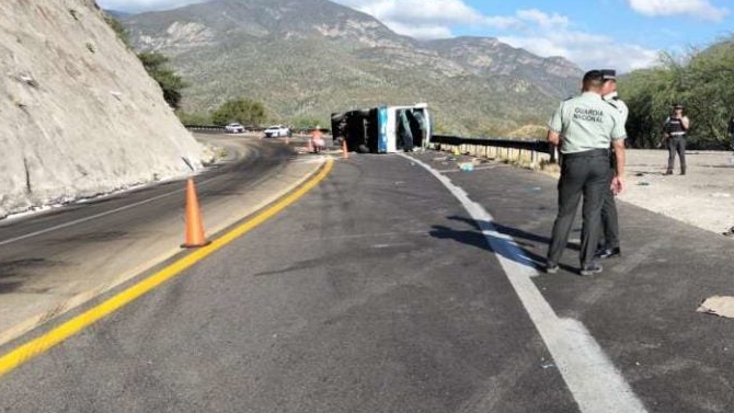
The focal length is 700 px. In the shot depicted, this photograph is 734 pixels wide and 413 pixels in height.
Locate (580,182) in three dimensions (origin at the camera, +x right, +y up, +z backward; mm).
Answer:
(1992, 225, -6584)

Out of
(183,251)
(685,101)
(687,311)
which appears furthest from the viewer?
(685,101)

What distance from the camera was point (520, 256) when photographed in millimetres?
7343

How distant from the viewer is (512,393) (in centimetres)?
368

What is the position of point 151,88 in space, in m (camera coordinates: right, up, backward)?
(-10.82, 5.94, -35.07)

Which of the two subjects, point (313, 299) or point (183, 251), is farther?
point (183, 251)

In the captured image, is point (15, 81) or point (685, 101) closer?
point (15, 81)

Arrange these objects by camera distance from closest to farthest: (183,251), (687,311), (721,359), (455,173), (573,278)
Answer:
(721,359)
(687,311)
(573,278)
(183,251)
(455,173)

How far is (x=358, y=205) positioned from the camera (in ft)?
41.7

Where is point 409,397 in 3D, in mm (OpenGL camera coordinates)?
(221, -1000, -3680)

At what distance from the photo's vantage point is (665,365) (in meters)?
4.02

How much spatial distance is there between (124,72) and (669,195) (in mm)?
25492

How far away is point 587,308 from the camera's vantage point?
209 inches

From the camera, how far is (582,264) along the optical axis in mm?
6473

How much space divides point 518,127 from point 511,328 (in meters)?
73.9

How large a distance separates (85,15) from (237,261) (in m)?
28.5

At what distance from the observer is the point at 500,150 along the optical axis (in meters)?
28.9

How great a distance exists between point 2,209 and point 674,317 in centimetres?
1486

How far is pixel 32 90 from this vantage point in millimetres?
21267

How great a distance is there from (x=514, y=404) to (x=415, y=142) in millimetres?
33679

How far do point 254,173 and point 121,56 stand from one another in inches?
524

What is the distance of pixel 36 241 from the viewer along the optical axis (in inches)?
405

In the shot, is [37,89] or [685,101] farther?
[685,101]
